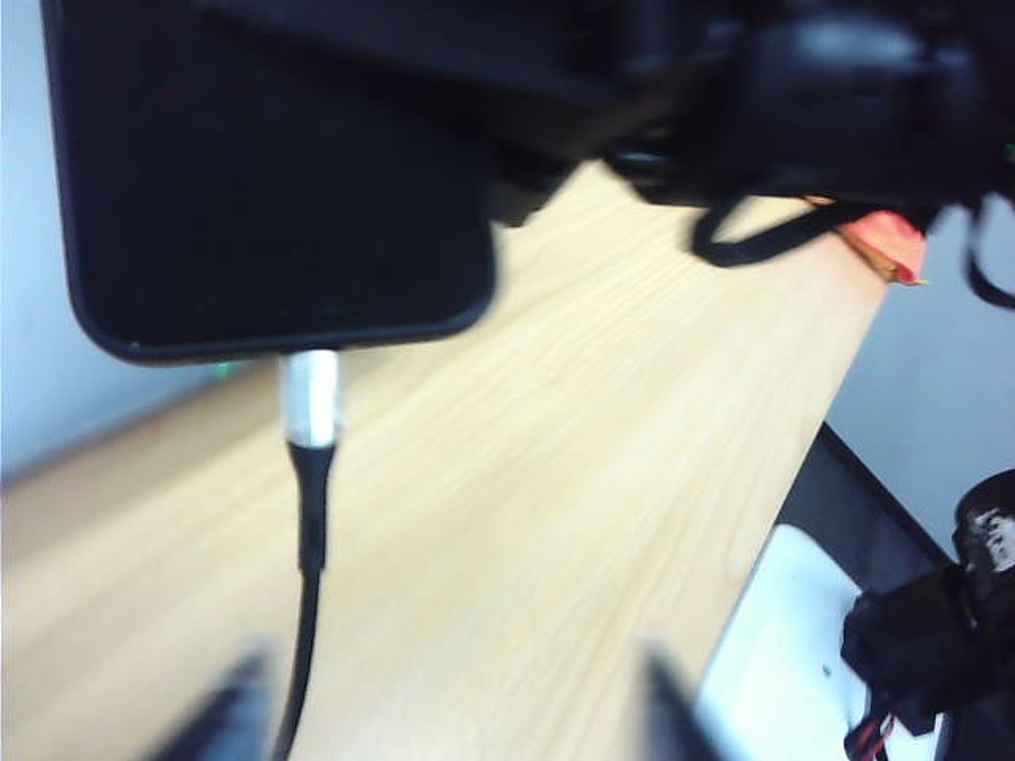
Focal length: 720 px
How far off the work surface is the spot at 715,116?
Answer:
about 16.9 cm
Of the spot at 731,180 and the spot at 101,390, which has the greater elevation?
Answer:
the spot at 731,180
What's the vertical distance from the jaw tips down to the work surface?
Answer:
about 12.9 cm
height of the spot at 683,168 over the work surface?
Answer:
about 15.5 cm
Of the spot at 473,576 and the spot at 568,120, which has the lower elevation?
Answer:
the spot at 473,576
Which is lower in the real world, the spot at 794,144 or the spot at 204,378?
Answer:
the spot at 204,378
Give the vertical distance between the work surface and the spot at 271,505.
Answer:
about 0.0 cm
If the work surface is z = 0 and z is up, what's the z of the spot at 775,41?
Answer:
about 18.6 cm
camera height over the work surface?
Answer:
about 21.5 cm
